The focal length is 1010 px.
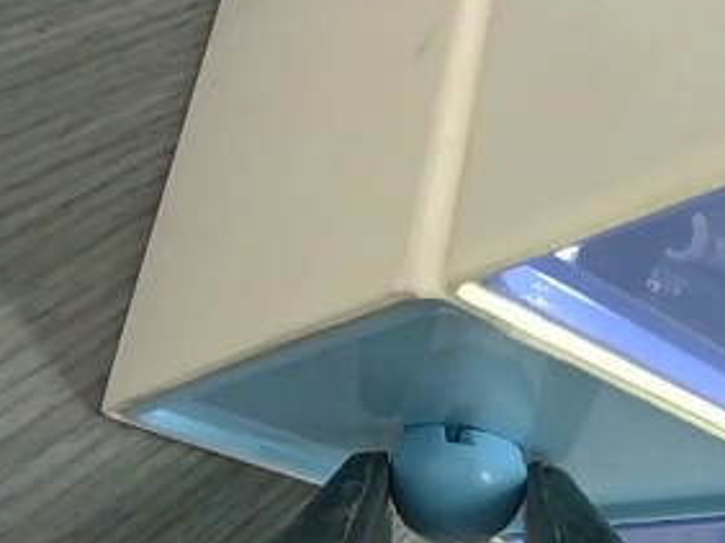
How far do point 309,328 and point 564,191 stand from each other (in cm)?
3.4

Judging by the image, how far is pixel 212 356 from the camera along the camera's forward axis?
12.1 centimetres

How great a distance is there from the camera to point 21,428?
0.146 m

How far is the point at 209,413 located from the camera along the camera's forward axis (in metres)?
0.140

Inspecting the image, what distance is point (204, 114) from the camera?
161 millimetres

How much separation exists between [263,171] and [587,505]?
0.057 metres

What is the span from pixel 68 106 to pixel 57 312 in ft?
0.107

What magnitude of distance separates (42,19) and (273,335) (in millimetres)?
82

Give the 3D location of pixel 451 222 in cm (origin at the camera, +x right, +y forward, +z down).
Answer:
(0.8, 9.0, -0.4)

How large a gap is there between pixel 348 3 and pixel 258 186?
2.5cm

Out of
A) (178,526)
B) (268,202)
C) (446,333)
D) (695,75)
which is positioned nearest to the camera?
(695,75)

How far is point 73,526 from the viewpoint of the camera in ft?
0.479

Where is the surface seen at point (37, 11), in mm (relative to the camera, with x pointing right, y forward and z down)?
(-49, 164, -39)

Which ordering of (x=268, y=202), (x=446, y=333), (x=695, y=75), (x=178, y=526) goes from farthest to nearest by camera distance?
(x=178, y=526), (x=268, y=202), (x=446, y=333), (x=695, y=75)

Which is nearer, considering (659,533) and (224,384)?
(224,384)

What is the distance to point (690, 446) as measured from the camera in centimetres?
11.9

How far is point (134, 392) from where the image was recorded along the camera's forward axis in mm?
140

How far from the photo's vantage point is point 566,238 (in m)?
0.076

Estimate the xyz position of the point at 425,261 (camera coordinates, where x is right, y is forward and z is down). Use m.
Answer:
(0.006, 0.089, -0.001)

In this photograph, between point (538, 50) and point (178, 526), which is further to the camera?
point (178, 526)

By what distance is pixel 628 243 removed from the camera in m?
0.082

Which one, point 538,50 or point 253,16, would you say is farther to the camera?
point 253,16
